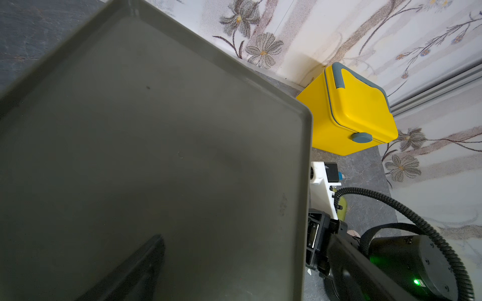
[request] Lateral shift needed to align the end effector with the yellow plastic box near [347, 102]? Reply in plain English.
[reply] The left/right gap between the gripper fingers and the yellow plastic box near [347, 102] measures 22.2 cm right.
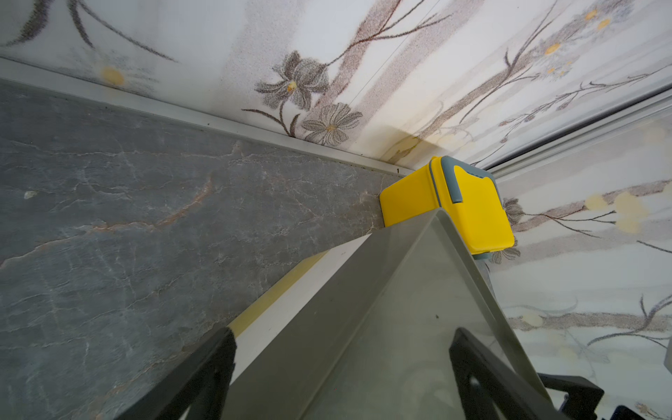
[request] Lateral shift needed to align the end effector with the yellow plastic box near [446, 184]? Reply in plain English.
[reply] The left/right gap between the gripper fingers and the yellow plastic box near [446, 184] measures 16.5 cm right.
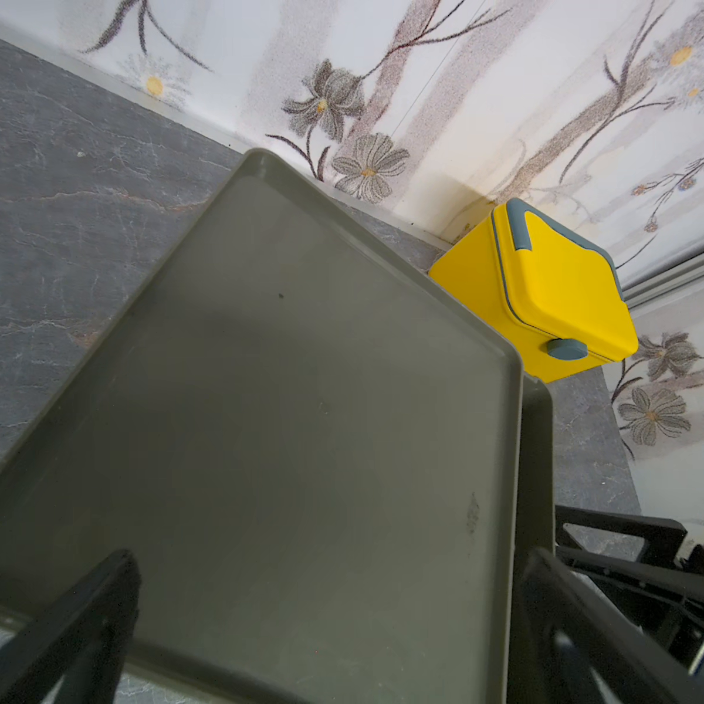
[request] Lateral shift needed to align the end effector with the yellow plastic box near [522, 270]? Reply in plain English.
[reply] The left/right gap between the gripper fingers and the yellow plastic box near [522, 270] measures 21.5 cm right.
